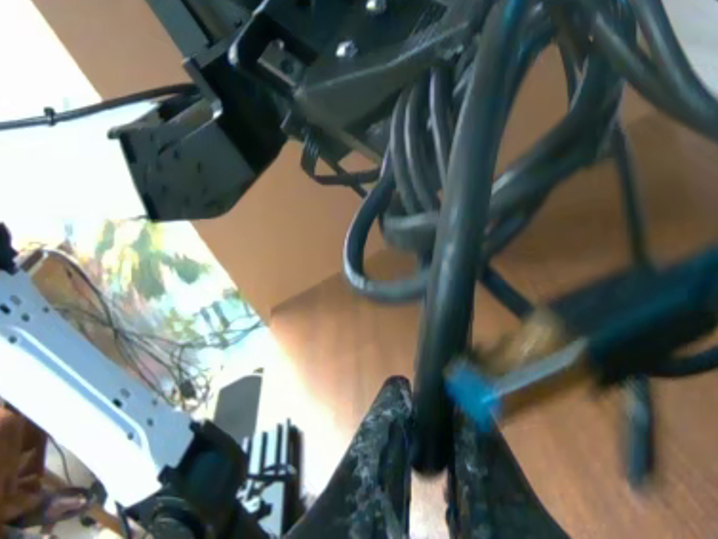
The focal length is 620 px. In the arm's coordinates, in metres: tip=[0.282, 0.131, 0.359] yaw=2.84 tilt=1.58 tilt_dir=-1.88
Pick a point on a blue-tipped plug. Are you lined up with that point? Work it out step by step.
Blue-tipped plug: pixel (492, 389)
Spot straight below the gripper: below the picture
Gap right in the picture ≈ 0.012 m
Gap up in the picture ≈ -0.005 m (measured parallel to the ground, though from here the point appears above the landing spot)
Picture right, in the arm's axes = (cos(yaw), sin(yaw)) = (cos(2.84), sin(2.84)) = (-0.955, 0.297)
Picture up, in the arm's axes = (-sin(yaw), cos(yaw)) = (-0.297, -0.955)
Move = gap right * picture right + gap up * picture up = 0.012 * (-0.955, 0.297) + (-0.005) * (-0.297, -0.955) = (-0.010, 0.008) m
Target = tip + move = (0.282, 0.131) + (-0.010, 0.008) = (0.272, 0.139) m
Distance to move = sqrt((-0.010)^2 + 0.008^2) = 0.013 m
Lined up (within 0.02 m)? 0.013 < 0.02, so yes
